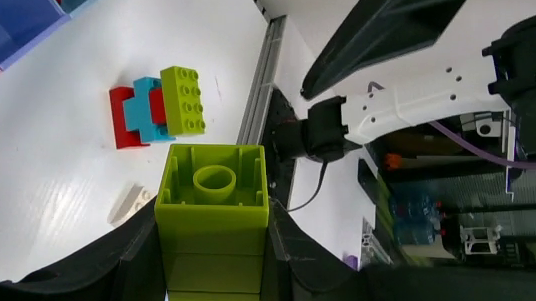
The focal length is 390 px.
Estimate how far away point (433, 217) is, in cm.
412.9
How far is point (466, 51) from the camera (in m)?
0.758
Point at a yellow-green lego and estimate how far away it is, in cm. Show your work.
Location: (180, 81)
Edges: (178, 67), (187, 134)
Apparent span = √((187 − 178)² + (134 − 67)²) = 68 px
True span ≈ 6.3 cm
Distance from the camera = focal length × true span / apparent span = 390 × 6.3 / 68 = 36.1 cm
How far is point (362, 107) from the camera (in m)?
0.551
